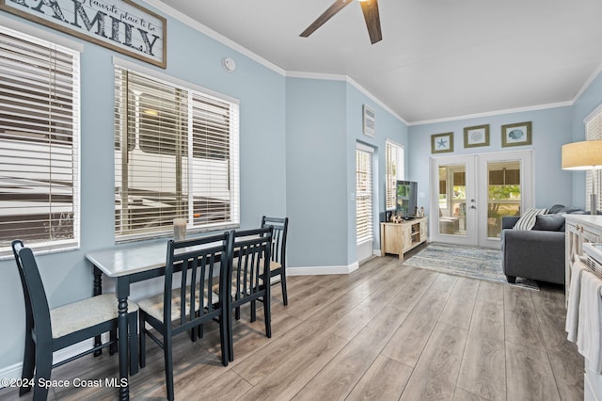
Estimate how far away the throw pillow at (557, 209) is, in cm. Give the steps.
Edge pixels: (547, 213), (564, 205)
Physical size ≈ 30.0 cm
Apparent size = √((564 - 547)² + (213 - 205)²) = 19 px
Focal length ≈ 270 px
Depth = focal length × physical size / apparent size = 270 × 30.0 / 19 = 426.3 cm
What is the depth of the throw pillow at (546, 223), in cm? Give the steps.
Edge pixels: (535, 223), (564, 223)
Physical size ≈ 36.0 cm
Apparent size = 564 - 535 = 29 px
Depth = focal length × physical size / apparent size = 270 × 36.0 / 29 = 335.2 cm
